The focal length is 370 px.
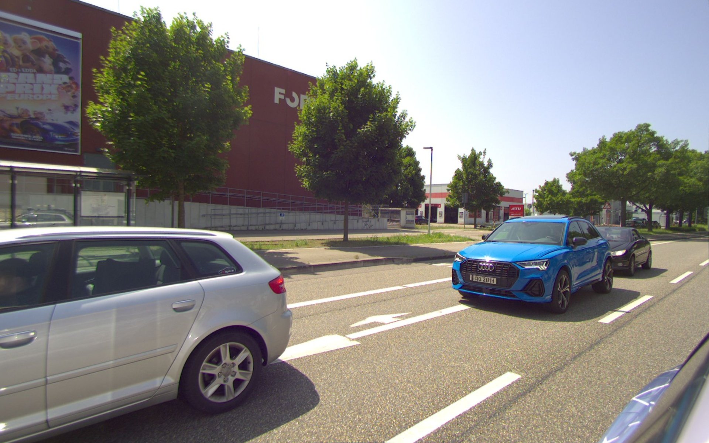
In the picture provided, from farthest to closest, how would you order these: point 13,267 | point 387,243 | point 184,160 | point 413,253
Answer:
point 387,243 → point 413,253 → point 184,160 → point 13,267

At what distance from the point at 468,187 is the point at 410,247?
25.0 metres

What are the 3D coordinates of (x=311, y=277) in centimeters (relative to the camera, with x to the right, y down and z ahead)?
(-101, 151, 962)

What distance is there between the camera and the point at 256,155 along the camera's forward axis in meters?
27.0

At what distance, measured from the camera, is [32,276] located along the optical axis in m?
2.43

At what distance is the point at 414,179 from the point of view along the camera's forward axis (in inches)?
1619

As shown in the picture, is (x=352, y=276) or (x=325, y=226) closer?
(x=352, y=276)

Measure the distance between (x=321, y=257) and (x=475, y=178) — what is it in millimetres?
31225

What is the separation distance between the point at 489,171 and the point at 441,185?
26.6 metres

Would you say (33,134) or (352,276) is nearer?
(352,276)

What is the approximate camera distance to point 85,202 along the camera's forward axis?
37.1 ft

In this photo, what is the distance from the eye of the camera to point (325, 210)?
2713cm

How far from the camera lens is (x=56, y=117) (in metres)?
19.5

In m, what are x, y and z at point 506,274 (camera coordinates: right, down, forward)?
(2.58, 0.91, 6.02)

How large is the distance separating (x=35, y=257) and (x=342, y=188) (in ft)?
48.7

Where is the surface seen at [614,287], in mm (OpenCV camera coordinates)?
(5988, 1524, 8283)

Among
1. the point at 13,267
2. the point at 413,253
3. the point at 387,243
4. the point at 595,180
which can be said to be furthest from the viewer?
the point at 595,180

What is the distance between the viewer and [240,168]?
26.2 m

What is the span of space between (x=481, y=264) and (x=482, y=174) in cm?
3390

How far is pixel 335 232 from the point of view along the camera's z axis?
24412mm

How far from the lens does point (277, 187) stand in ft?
92.4

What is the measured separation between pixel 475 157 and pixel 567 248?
3697 cm

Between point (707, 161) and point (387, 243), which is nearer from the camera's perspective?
point (387, 243)
